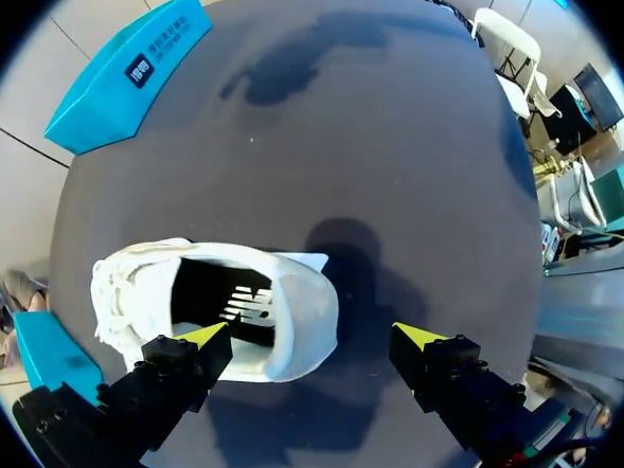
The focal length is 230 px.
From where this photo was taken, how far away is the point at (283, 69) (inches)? 10.3 in
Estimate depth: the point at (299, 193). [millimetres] 219 mm
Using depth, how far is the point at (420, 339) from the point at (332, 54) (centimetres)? 37.0 cm
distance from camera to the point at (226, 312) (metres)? 0.159 m
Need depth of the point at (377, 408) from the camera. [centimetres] 16.9 cm
